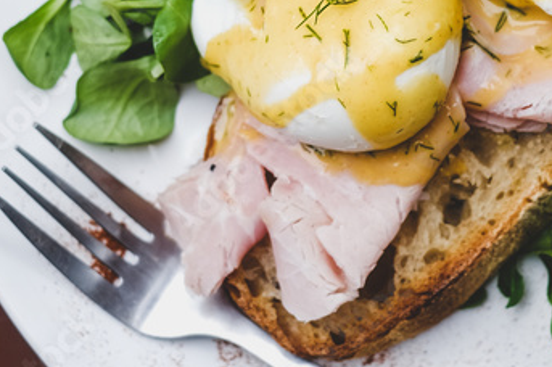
How wide do my fingers need to spread to hold the ham slice located at (290, 213)? Round it.

about 0.06m

How far is the fork tine located at (73, 227) from me, looking through this camera? Round it.

about 0.29m

